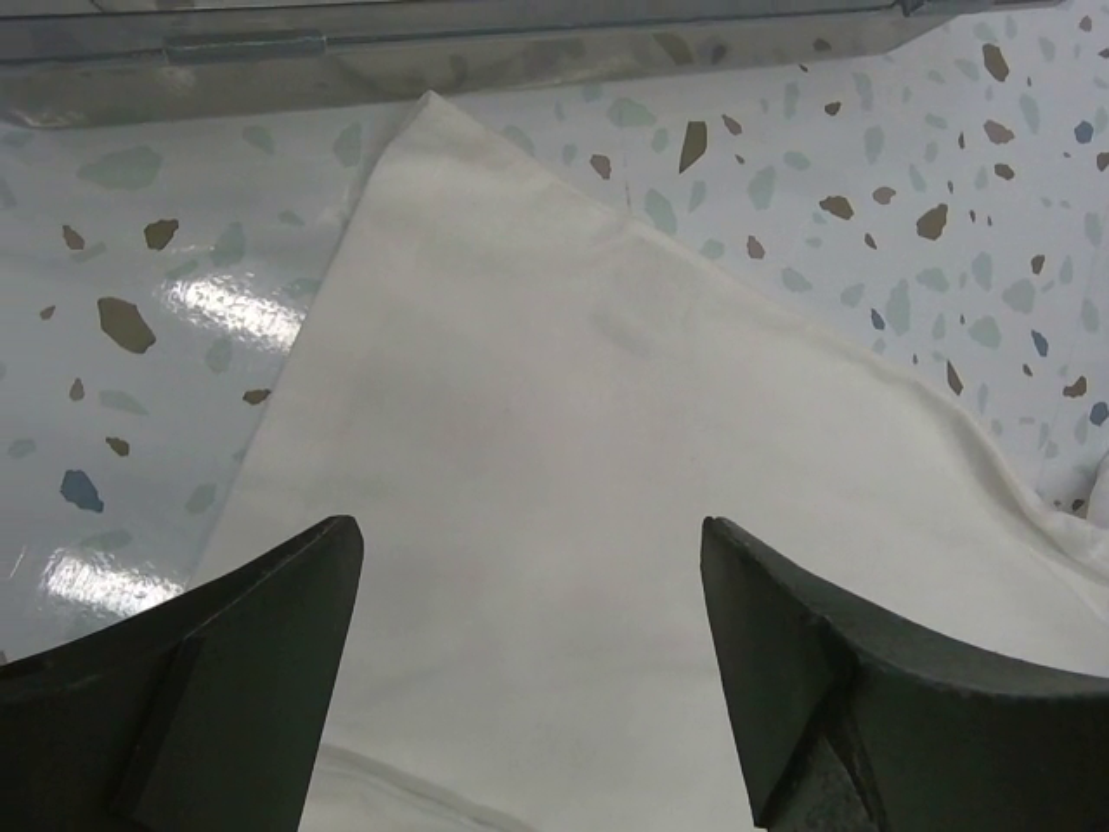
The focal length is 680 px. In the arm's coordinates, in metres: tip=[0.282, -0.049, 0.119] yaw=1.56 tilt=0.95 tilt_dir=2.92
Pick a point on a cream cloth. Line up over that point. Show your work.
Cream cloth: pixel (529, 389)
Where the gripper would land: (454, 507)
Offset right in the picture ~ 0.029 m
Offset up in the picture ~ 0.046 m
Picture right, in the arm's axes = (cos(yaw), sin(yaw)) = (cos(1.56), sin(1.56)) = (0.011, 1.000)
Picture up, in the arm's axes = (-sin(yaw), cos(yaw)) = (-1.000, 0.011)
Move = offset right * picture right + offset up * picture up = 0.029 * (0.011, 1.000) + 0.046 * (-1.000, 0.011) = (-0.046, 0.030) m
Target = tip + move = (0.282, -0.049) + (-0.046, 0.030) = (0.236, -0.019) m
Length of the move = sqrt((-0.046)**2 + 0.030**2) = 0.055 m
Lined up before the move (within 0.02 m)? 0.055 >= 0.02, so no
